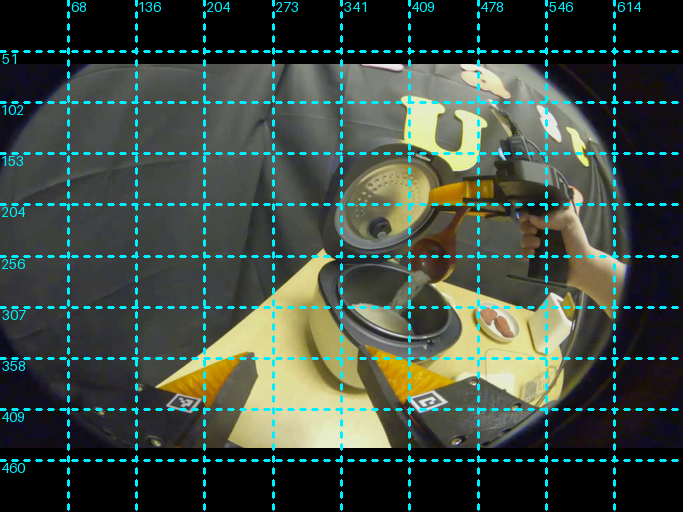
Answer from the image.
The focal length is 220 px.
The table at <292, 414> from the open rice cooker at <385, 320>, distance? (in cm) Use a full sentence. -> A string stretched from the table at <292, 414> to the open rice cooker at <385, 320> would measure 29.3 centimeters.
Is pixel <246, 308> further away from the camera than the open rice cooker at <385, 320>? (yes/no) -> yes
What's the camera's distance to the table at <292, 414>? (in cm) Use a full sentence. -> Judging by eye, the table at <292, 414> is 24.2 centimeters from the camera.
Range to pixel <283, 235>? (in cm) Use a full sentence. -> Relative to the camera, pixel <283, 235> sits at a depth of 94.1 centimeters.
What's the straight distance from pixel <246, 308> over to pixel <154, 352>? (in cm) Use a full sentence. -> The 3D distance between pixel <246, 308> and pixel <154, 352> comes to 56.7 centimeters.
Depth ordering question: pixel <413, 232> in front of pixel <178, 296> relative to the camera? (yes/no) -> yes
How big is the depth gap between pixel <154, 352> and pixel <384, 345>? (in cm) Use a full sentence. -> Relative to pixel <384, 345>, pixel <154, 352> is further back by 25.6 centimeters.
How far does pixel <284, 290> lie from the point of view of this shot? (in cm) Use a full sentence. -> The camera sees pixel <284, 290> at a depth of 54.4 centimeters.
